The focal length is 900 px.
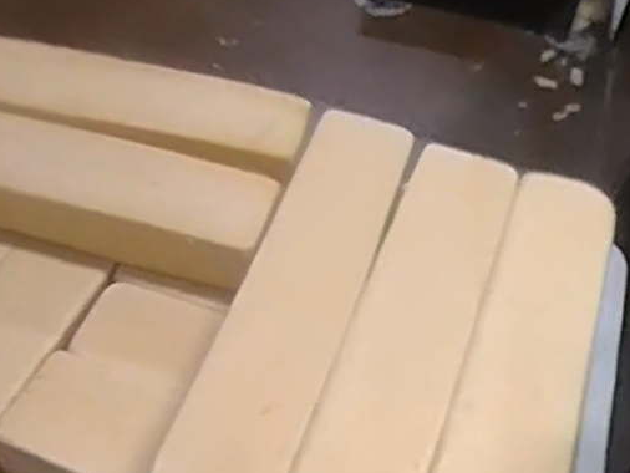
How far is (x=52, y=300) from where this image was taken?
66.4cm

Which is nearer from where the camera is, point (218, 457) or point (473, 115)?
point (218, 457)

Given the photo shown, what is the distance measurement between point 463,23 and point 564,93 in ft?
1.146

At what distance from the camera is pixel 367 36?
7.525 ft

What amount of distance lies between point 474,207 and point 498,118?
1.422 meters

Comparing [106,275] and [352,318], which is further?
[106,275]

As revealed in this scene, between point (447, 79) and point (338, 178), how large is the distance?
1.530 m

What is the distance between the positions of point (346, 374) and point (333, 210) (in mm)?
138

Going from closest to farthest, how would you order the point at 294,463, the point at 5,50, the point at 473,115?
the point at 294,463 → the point at 5,50 → the point at 473,115

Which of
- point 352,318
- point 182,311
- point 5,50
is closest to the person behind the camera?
point 352,318

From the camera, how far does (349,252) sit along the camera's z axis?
0.638m

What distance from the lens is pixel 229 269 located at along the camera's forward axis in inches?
26.62

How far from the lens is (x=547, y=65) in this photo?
2.101 meters

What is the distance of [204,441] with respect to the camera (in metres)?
0.539

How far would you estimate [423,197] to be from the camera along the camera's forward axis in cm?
68.3

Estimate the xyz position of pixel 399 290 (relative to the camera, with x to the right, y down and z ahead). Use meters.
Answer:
(0.058, 0.037, 0.621)

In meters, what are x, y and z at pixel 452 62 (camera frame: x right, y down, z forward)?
(0.335, -0.423, 2.185)

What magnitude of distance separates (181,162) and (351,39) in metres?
1.636

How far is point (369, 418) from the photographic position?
0.553 metres

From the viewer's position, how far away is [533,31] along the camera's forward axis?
2.192 meters

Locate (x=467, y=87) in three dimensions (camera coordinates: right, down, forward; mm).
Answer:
(361, -352, 2120)

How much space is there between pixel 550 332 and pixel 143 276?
0.999 ft

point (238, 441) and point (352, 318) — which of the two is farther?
point (352, 318)
